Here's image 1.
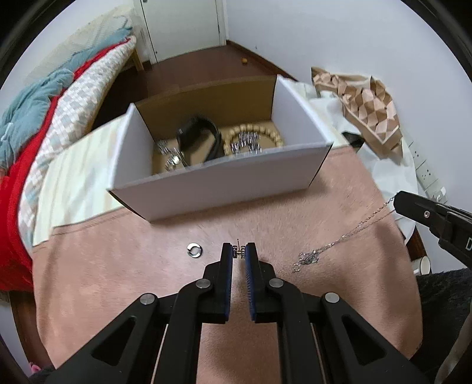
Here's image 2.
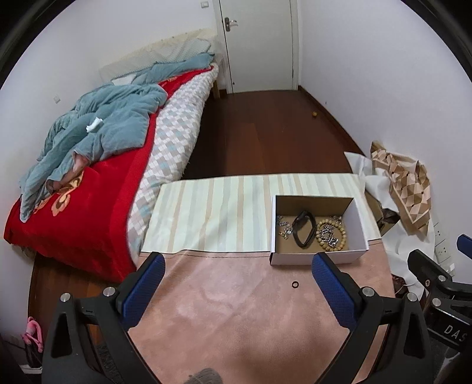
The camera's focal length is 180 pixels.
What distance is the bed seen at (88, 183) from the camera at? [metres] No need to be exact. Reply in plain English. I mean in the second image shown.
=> About 0.47 m from the camera.
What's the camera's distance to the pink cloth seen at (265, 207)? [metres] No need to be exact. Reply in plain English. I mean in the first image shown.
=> It's 0.18 m away.
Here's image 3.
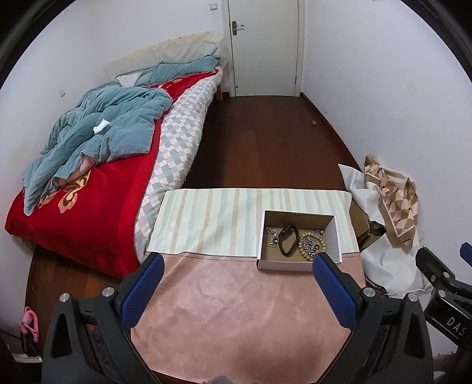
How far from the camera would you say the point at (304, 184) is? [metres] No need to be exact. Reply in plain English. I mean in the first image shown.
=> It's 0.18 m away.
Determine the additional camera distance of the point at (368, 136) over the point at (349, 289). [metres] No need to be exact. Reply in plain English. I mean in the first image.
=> It's 0.36 m farther away.
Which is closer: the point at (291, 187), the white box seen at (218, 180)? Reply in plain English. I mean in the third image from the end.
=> I'd say the white box seen at (218, 180).
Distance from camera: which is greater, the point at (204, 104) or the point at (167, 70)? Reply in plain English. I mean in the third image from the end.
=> Farther: the point at (167, 70)
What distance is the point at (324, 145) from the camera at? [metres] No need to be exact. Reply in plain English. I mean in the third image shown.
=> About 1.38 m.
